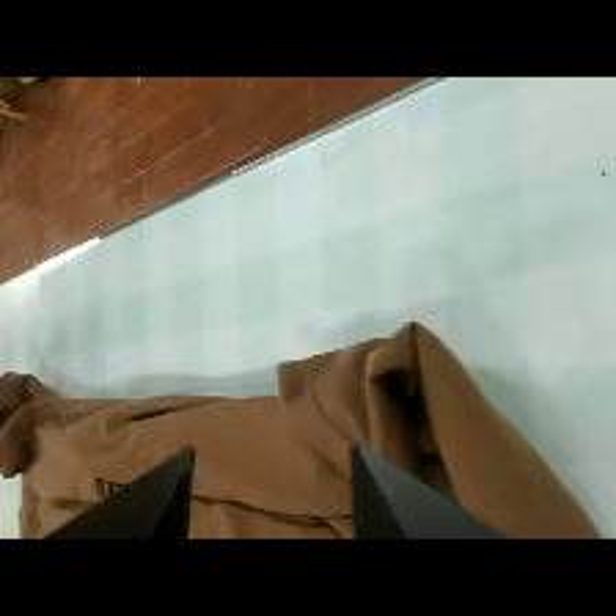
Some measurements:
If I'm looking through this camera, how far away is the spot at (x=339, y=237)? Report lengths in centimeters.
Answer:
approximately 35.0 cm
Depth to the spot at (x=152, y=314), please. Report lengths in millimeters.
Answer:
approximately 503 mm
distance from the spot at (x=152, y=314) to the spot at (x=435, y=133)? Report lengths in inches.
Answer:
approximately 10.9 in
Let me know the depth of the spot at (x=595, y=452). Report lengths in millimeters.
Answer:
approximately 242 mm
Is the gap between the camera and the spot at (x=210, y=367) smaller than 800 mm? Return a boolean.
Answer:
true
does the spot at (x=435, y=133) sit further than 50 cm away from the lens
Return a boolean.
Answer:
false
